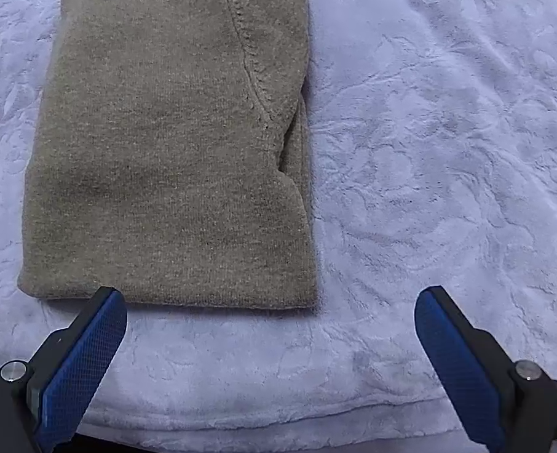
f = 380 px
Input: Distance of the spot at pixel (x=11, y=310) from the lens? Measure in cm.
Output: about 25.1cm
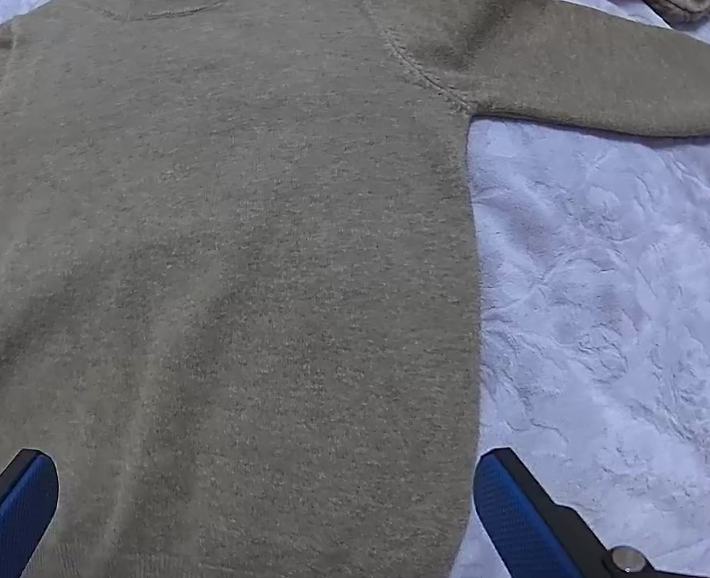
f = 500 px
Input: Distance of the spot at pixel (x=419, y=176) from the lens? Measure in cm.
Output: about 30.4cm
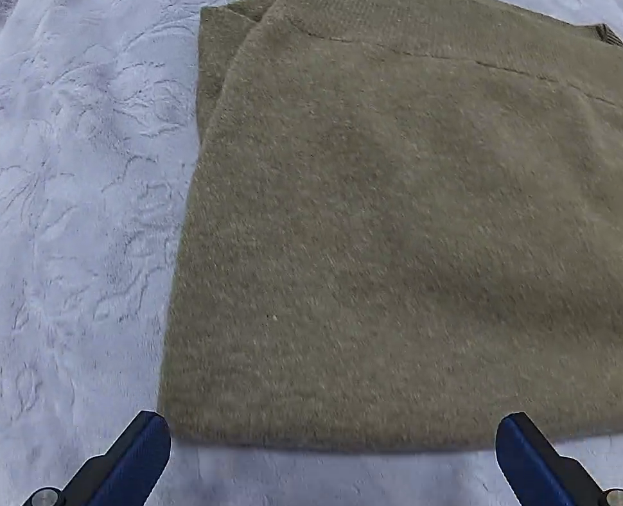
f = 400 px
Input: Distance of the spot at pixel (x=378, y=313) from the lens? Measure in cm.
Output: about 16.6cm
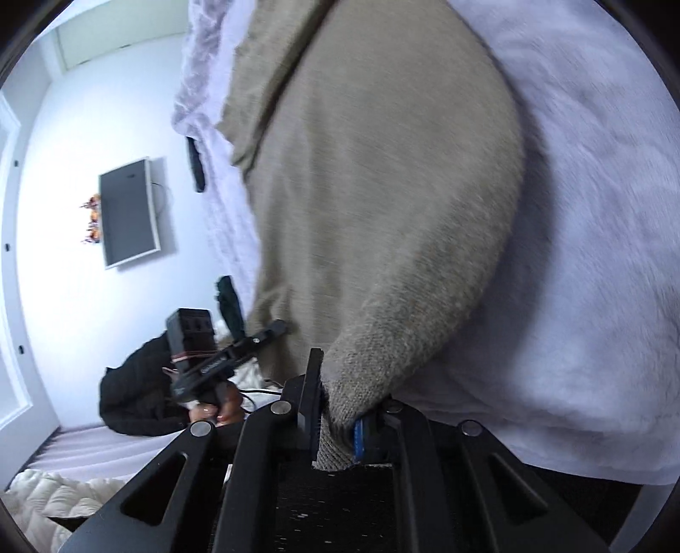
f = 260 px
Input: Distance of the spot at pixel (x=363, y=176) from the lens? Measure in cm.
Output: about 14.7cm
